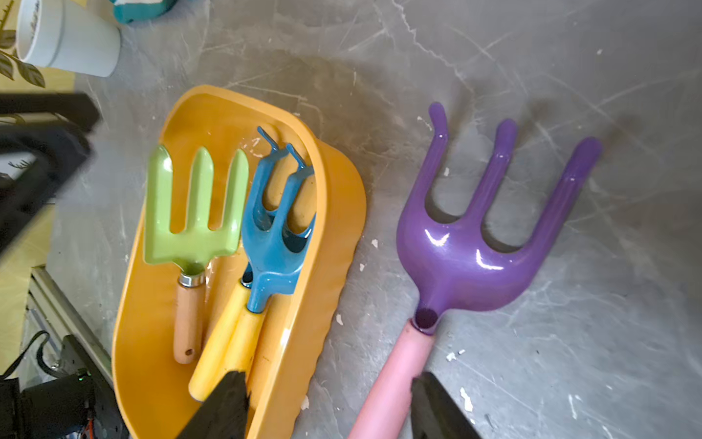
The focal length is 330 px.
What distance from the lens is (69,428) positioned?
0.37 metres

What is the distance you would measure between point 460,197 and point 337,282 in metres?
0.09

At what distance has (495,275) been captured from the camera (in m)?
0.18

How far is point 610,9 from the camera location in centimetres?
16.0

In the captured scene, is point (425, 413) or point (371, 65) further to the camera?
point (371, 65)

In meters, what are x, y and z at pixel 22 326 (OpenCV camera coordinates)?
(-0.608, 0.184, 0.565)

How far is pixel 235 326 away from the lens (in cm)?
25.0

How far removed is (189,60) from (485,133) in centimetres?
30.7

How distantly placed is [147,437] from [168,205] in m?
0.15

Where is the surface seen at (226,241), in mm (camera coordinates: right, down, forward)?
(-104, 17, 267)

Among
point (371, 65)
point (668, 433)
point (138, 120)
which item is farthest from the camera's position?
point (138, 120)

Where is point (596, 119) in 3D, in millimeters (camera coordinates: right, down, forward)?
(113, -44, 163)

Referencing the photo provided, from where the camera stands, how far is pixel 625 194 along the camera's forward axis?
157 millimetres

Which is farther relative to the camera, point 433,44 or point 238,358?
point 238,358

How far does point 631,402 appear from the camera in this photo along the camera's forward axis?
6.15 inches

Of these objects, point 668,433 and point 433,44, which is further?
point 433,44

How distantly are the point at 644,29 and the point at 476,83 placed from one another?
0.07 metres

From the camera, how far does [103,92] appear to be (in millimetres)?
437

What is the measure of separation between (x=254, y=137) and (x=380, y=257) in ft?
0.45

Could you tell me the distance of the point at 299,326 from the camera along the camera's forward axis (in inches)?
7.08

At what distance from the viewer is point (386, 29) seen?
216 mm

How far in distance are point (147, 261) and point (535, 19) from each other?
0.29 meters

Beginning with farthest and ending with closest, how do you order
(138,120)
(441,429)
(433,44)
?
(138,120)
(433,44)
(441,429)
